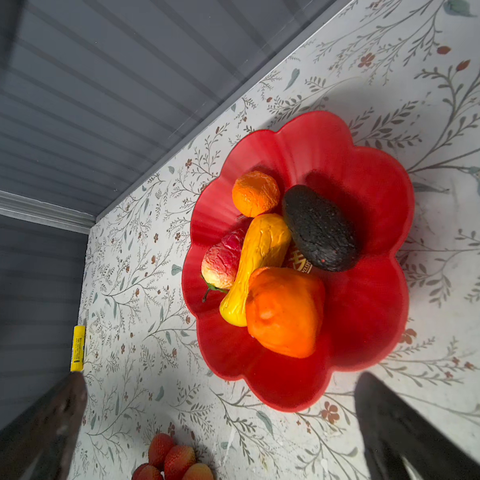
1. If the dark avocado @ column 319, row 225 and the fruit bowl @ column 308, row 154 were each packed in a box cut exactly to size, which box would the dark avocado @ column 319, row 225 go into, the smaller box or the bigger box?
the smaller box
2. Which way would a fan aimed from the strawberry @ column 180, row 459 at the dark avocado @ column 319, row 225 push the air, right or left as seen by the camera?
right
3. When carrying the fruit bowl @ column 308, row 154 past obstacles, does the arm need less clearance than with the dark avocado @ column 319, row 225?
no
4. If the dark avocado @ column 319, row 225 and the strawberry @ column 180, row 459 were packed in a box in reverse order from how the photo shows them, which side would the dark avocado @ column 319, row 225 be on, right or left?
left
